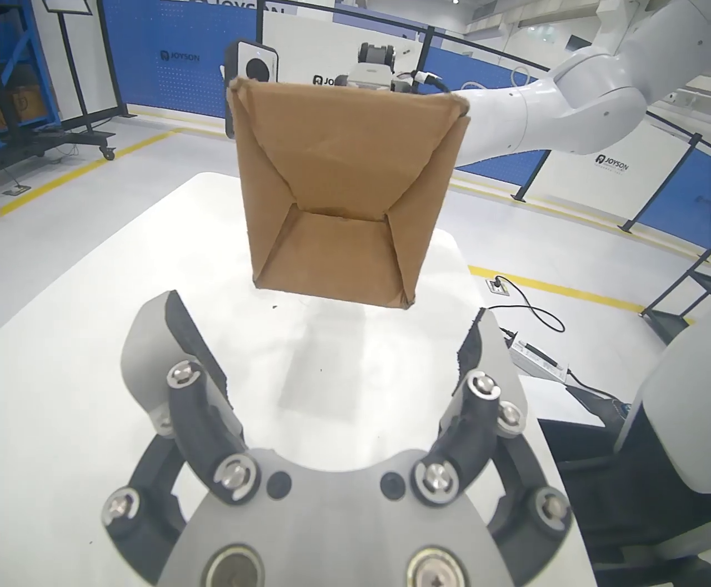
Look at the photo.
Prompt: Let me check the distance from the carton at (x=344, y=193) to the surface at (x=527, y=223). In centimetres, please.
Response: ~305.4 centimetres

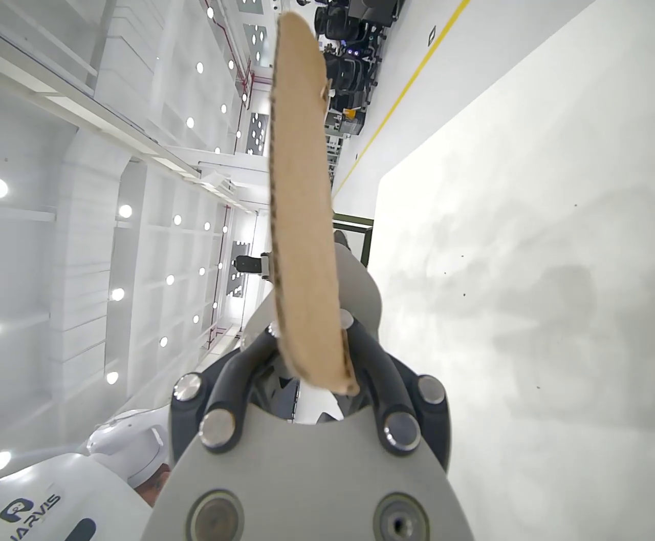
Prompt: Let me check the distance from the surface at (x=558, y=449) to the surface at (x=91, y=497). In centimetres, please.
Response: ~53.5 centimetres

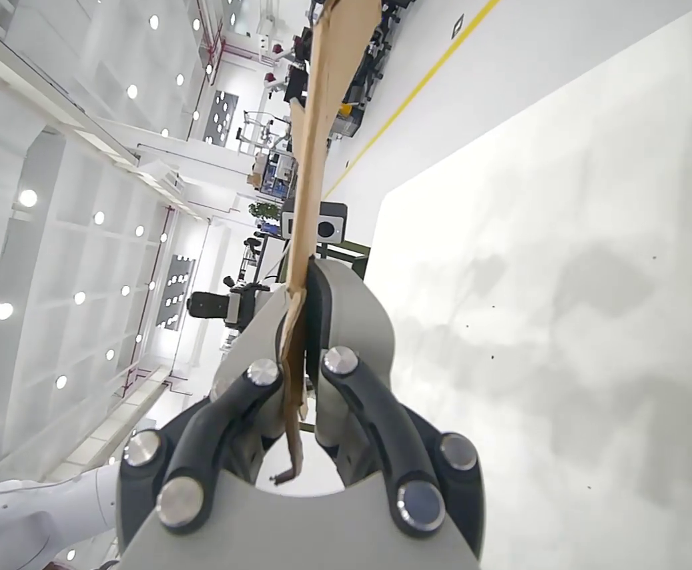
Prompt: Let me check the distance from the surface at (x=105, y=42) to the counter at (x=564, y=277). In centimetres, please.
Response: ~589.0 centimetres

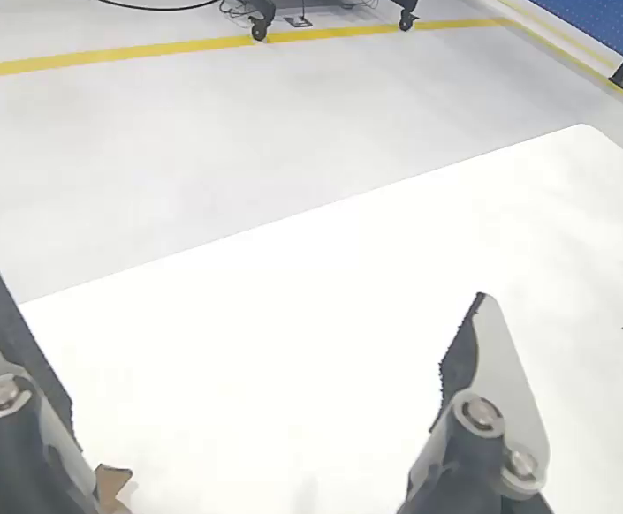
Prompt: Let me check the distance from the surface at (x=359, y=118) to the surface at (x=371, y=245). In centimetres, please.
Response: ~141.7 centimetres

